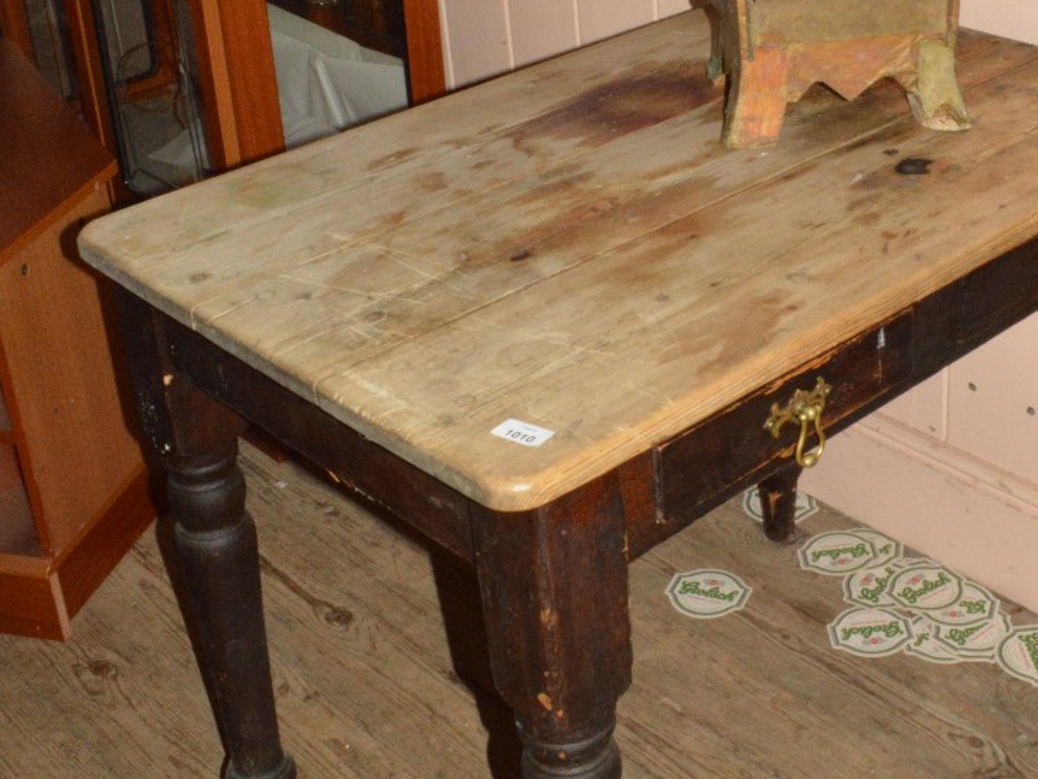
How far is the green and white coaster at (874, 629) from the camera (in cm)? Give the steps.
Edges: (827, 631), (911, 639)
Actual span ≈ 11.0 cm
Span in pixels = √((911 - 827)² + (639 - 631)²) = 84 px
Focal length ≈ 1700 px
Distance from the camera = focal length × actual span / span in pixels = 1700 × 11.0 / 84 = 222.6 cm
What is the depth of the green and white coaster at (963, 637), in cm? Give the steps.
Edges: (910, 640), (1001, 641)
Actual span ≈ 11.7 cm
Span in pixels = √((1001 - 910)² + (641 - 640)²) = 91 px
Distance from the camera = focal length × actual span / span in pixels = 1700 × 11.7 / 91 = 218.6 cm
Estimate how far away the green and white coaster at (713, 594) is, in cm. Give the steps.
Edges: (669, 601), (749, 586)
Actual span ≈ 11.0 cm
Span in pixels = √((749 - 669)² + (601 - 586)²) = 81 px
Distance from the camera = focal length × actual span / span in pixels = 1700 × 11.0 / 81 = 230.9 cm
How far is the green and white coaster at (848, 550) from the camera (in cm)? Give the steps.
Edges: (797, 557), (899, 549)
Actual span ≈ 14.2 cm
Span in pixels = √((899 - 797)² + (557 - 549)²) = 102 px
Distance from the camera = focal length × actual span / span in pixels = 1700 × 14.2 / 102 = 236.7 cm
